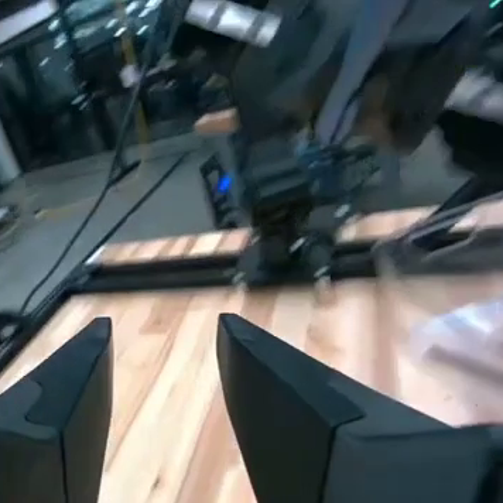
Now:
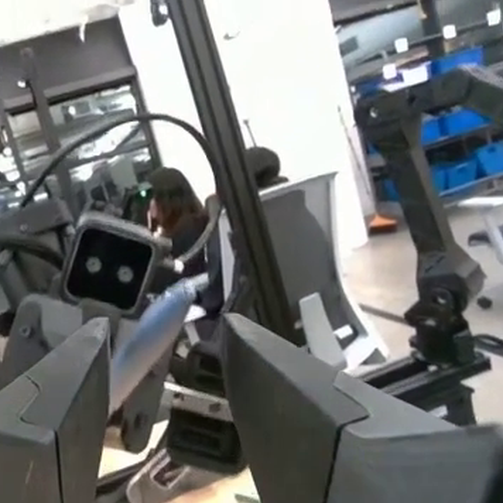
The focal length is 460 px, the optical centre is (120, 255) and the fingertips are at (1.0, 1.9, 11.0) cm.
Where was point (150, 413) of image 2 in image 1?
[430, 111]
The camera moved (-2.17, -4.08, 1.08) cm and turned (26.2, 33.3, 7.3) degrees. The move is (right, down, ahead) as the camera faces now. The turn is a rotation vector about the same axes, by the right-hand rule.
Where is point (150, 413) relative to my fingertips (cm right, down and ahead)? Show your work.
In image 1: (430, 111)
Lens distortion: small
Corrected for the turn = (430, 111) rotated by (-26.2, -33.3, -7.3) degrees = (114, 322)
Disparity in y = 322 - 413 = -91 px
Pixels from centre = 322 - 255 = 67 px
Depth = (focal length * move down - pixels from centre * move ahead) / disparity = (460 * (-4.08) - 67 * 1.08) / (-91) = (-1876.8 - 72.36) / (-91) = -1949.16 / (-91) = 21.4 cm
Right of the camera = (x - centre x) * depth / focal length = (150 - 120) * 21.4 / 460 = 1.4 cm
Down from the camera = (y - centre y) * depth / focal length = (413 - 255) * 21.4 / 460 = 7.4 cm
From the fingertips = (right, down, depth) - fingertips = (1.4, 7.4, 21.4) - (1.0, 1.9, 11.0) = (0.4, 5.5, 10.4) cm
Between the fingers? no
